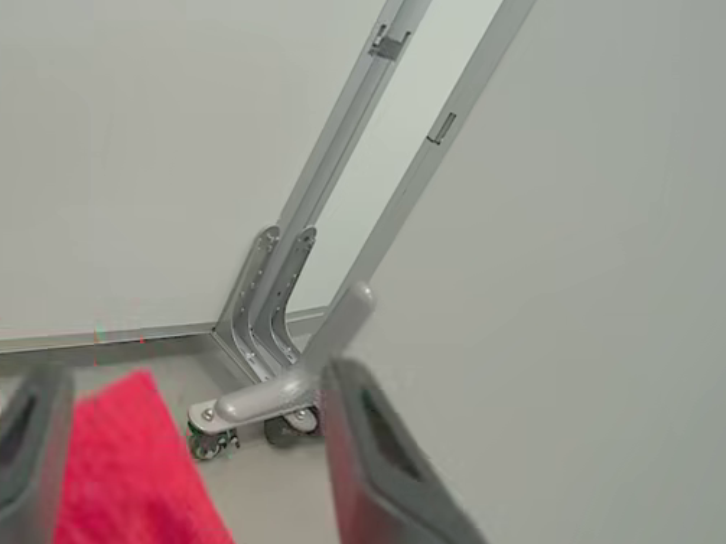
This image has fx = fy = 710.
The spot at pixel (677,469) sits 61.1 cm from the camera.
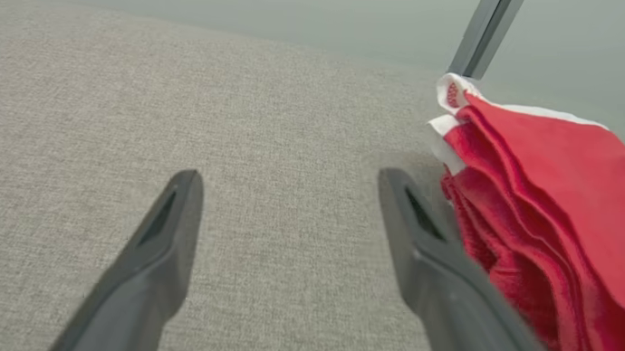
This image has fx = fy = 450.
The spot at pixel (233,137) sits 25.4 cm from the camera.
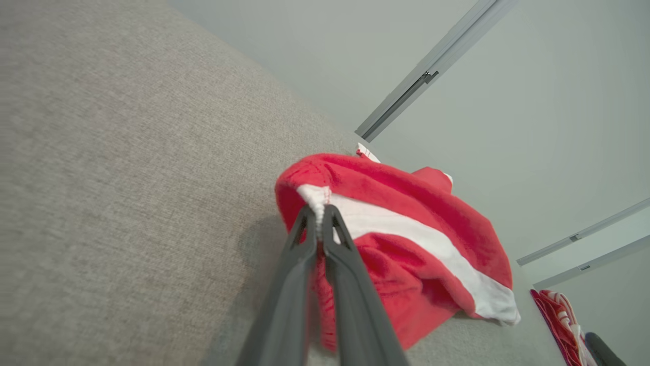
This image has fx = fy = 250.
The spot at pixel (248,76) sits 26.1 cm from the camera.
